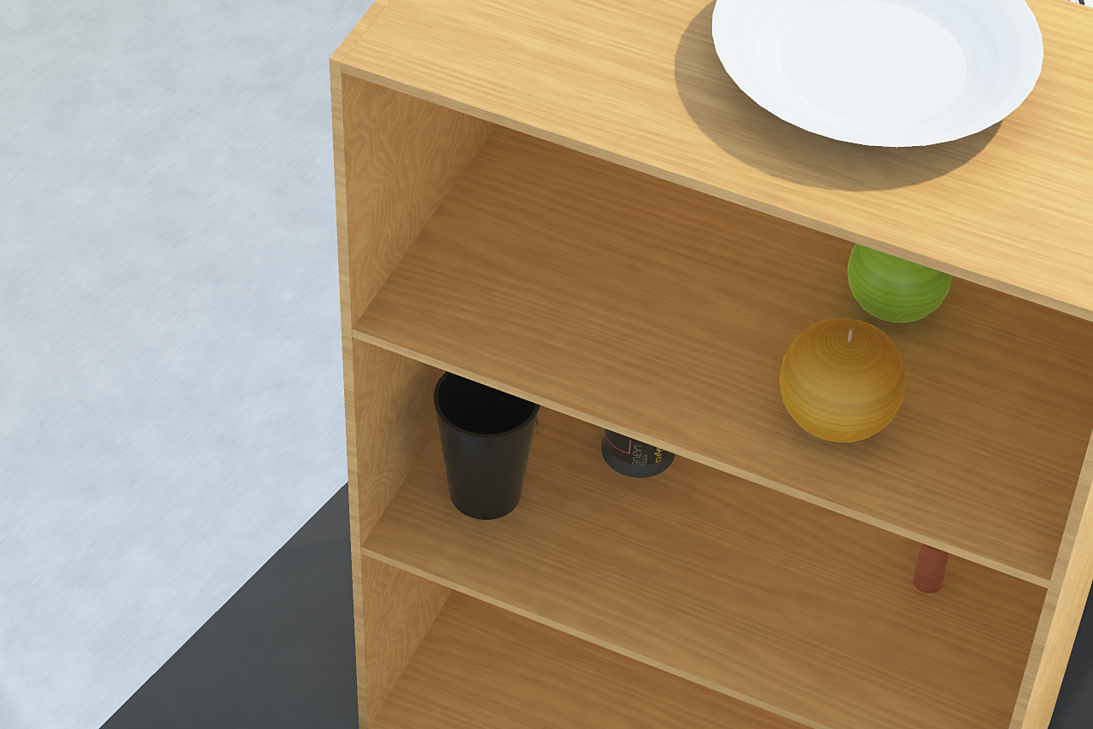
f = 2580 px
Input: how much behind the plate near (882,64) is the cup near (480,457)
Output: About 0.29 metres
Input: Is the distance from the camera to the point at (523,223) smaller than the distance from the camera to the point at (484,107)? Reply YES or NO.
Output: NO
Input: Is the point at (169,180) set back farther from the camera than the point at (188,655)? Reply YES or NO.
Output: YES
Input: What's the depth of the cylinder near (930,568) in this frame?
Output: About 1.84 metres
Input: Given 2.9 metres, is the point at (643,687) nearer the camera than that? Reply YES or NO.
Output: YES
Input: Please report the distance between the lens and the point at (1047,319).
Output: About 1.73 metres
